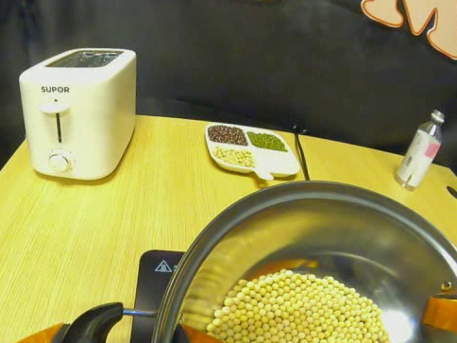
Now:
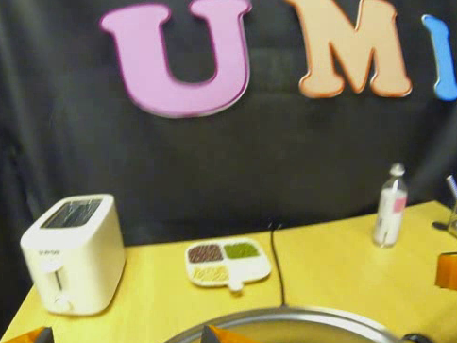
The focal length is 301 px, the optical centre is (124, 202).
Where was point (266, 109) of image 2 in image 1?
[319, 14]
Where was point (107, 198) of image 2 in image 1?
[128, 52]
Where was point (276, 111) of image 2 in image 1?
[329, 20]
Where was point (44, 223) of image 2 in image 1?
[51, 64]
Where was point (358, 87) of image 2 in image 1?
[415, 30]
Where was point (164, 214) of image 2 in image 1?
[183, 89]
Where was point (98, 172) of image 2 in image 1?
[118, 33]
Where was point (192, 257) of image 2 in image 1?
[212, 135]
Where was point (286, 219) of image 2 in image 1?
[311, 128]
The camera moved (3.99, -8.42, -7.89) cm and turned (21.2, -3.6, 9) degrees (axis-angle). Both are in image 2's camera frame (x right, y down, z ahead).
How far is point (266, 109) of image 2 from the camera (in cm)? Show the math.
Match in image 1: (319, 14)
Lens distortion: too large to triangulate
Depth by eye ≈ 55.6 cm
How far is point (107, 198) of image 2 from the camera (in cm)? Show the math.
Match in image 1: (128, 52)
Lens distortion: too large to triangulate
Depth by eye ≈ 58.3 cm
